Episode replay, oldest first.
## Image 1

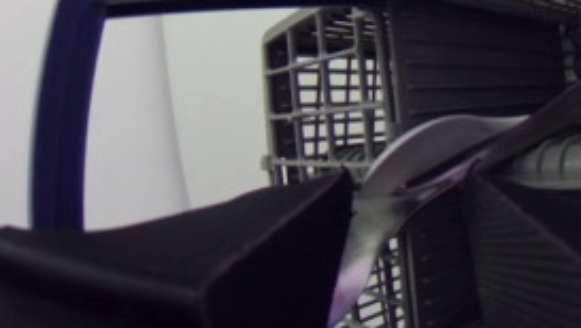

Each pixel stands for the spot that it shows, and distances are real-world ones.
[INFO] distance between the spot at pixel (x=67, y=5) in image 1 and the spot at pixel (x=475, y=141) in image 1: 4.3 in
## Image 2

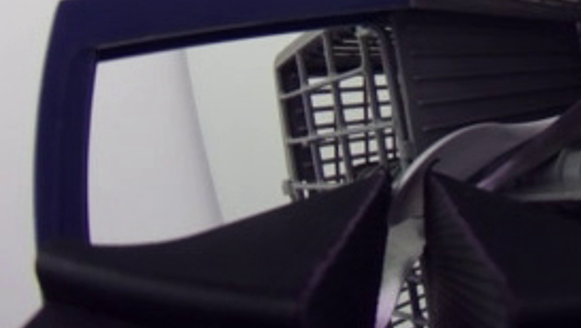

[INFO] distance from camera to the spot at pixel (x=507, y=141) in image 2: 4.6 in
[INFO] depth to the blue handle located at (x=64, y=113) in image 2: 3.2 in
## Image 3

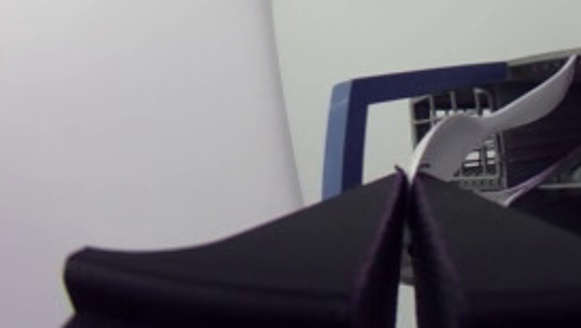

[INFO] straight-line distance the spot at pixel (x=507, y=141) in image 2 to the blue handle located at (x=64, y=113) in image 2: 4.1 in
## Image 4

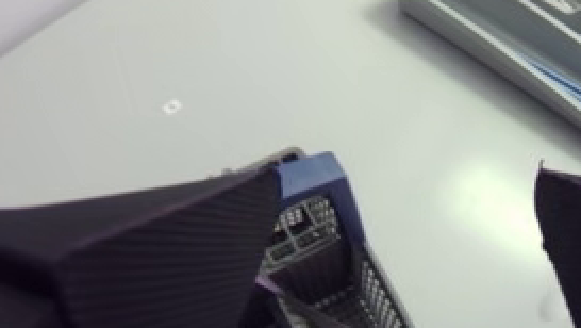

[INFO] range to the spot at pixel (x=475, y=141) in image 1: 5.0 in
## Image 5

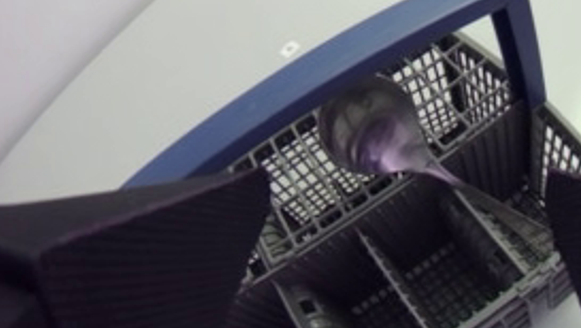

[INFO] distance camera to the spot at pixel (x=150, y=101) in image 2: 26.7 in
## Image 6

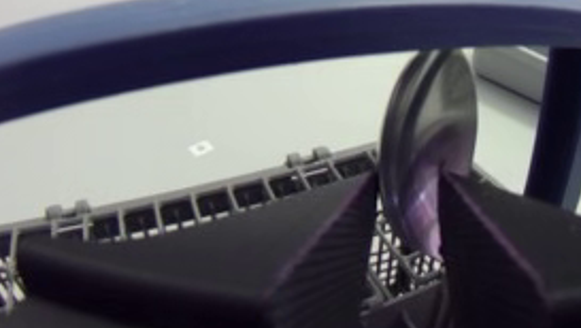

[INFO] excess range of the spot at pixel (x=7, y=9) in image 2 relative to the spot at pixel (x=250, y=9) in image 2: 20.3 in
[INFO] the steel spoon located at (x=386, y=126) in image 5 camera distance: 7.8 in
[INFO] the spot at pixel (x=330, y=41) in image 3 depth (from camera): 24.8 in
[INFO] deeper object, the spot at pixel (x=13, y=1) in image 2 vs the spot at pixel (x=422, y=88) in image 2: the spot at pixel (x=13, y=1) in image 2
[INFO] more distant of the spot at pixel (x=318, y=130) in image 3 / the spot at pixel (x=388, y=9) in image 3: the spot at pixel (x=318, y=130) in image 3
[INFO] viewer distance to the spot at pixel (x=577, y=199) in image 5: 3.3 in
